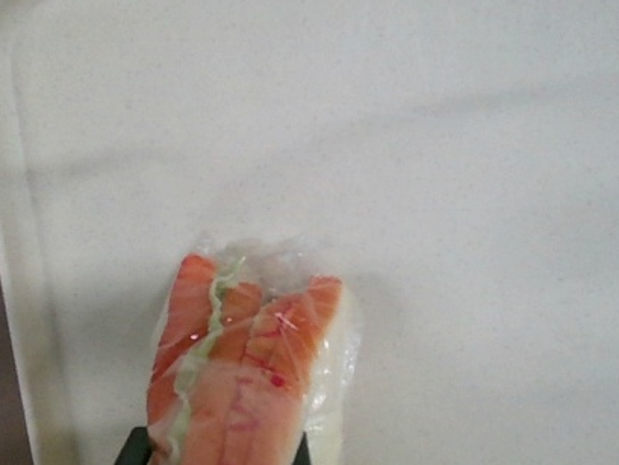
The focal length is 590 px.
| range to pixel column 439, row 6 (metres) | 0.201 |
| camera depth of pixel column 218, row 223 (metres) | 0.199 |
| estimated depth of pixel column 267, row 159 (metres) | 0.200 |
| viewer distance to pixel column 445, row 176 (metres) | 0.203 |
| pixel column 129, row 227 observed depth (metres) | 0.197 |
| pixel column 545, row 146 depth value (metres) | 0.205 |
| pixel column 189, row 296 depth (metres) | 0.172 |
| pixel column 445, row 176 ↔ pixel column 218, row 223 distance (metres) | 0.078 |
